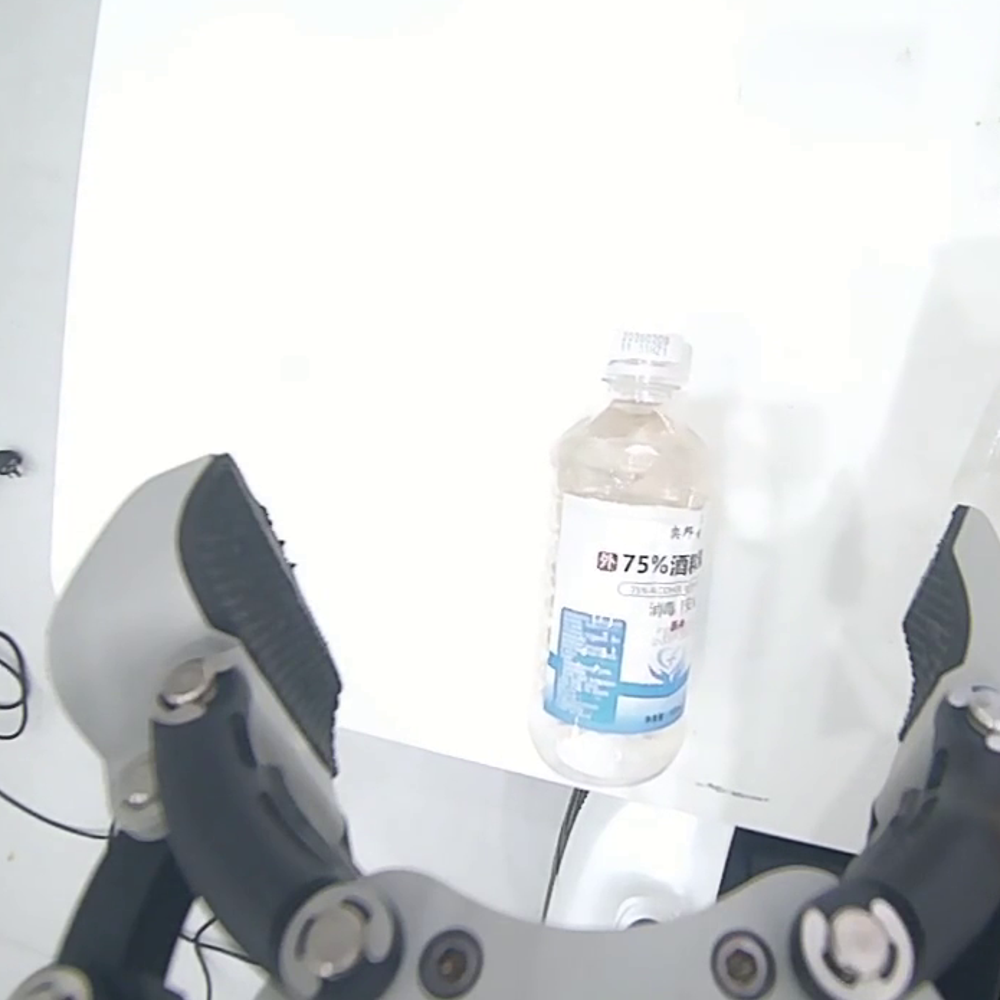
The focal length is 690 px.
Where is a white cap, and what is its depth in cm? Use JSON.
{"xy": [645, 354], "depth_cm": 26.1}
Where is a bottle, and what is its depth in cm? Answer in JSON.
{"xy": [632, 471], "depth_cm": 25.7}
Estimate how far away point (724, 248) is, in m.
0.293
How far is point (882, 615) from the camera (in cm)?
31.7
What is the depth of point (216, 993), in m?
1.131
